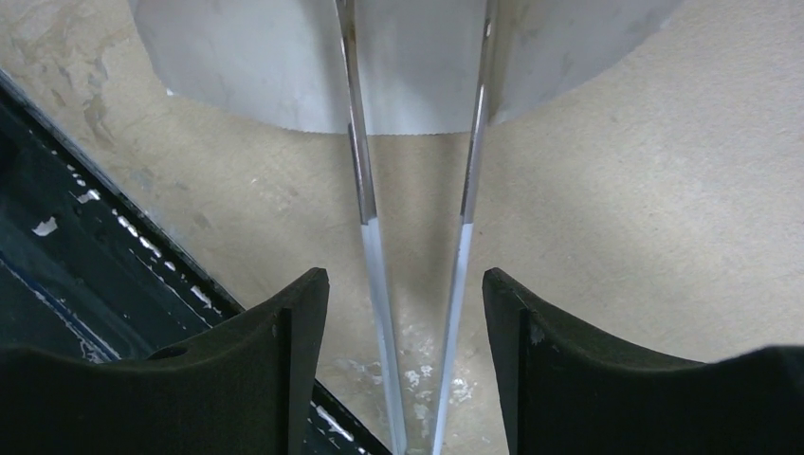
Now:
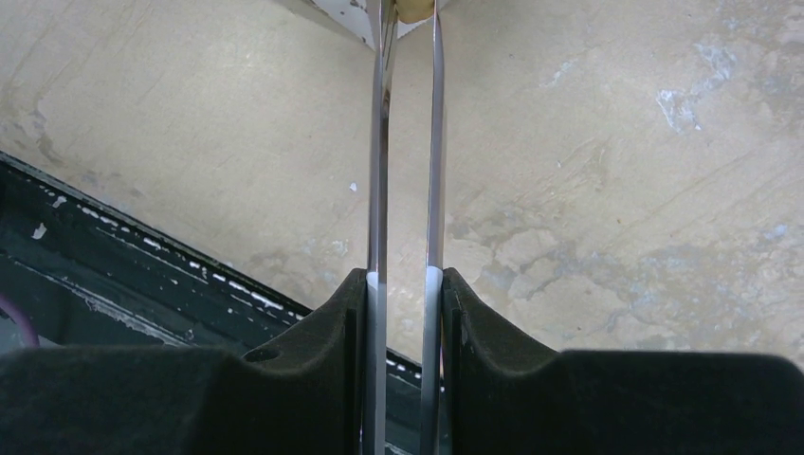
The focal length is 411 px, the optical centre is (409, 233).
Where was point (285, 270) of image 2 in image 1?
[375, 393]
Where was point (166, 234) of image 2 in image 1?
[225, 290]
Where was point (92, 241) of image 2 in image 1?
[117, 265]
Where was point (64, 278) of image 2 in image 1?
[61, 300]
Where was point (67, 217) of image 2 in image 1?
[92, 221]
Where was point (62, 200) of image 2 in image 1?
[93, 196]
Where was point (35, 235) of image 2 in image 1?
[38, 230]
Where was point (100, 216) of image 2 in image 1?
[139, 235]
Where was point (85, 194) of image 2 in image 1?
[127, 196]
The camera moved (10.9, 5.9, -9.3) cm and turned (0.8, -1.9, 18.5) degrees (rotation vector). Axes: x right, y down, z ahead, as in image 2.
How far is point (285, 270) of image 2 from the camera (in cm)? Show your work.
Same point in image 1: (375, 393)
Lens distortion: small
With the camera's turn undone = (375, 393) rotated by (-0.8, 1.9, -18.5) degrees = (442, 400)
Disparity in x = 442 − 285 = 157 px
Pixels from centre = 442 − 409 = 33 px
Depth = (focal length × move right − pixels from centre × move ahead) / disparity = (411 × 10.9 − 33 × (-9.3)) / 157 = (4479.9 − (-306.9)) / 157 = 4786.8 / 157 = 30.5 cm
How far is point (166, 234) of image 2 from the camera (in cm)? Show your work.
Same point in image 1: (225, 290)
Lens distortion: small
With the camera's turn undone = (225, 290) rotated by (-0.8, 1.9, -18.5) degrees = (268, 348)
Disparity in y = 348 − 234 = 114 px
Pixels from centre = 348 − 233 = 115 px
Depth = (focal length × move down − pixels from centre × move ahead) / disparity = (411 × 5.9 − 115 × (-9.3)) / 114 = (2424.9 − (-1069.5)) / 114 = 3494.4 / 114 = 30.7 cm
